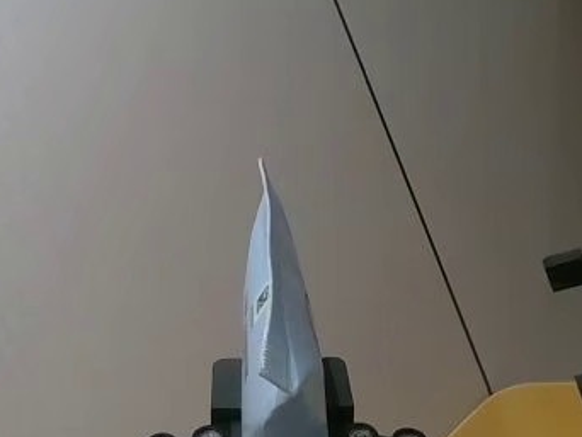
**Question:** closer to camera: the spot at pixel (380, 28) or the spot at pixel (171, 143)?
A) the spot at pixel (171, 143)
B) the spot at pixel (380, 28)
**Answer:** A

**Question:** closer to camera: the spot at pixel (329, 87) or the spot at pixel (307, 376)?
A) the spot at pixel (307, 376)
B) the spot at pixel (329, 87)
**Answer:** A

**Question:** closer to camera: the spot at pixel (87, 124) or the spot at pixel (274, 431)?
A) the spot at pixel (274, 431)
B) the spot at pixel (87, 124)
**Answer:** A

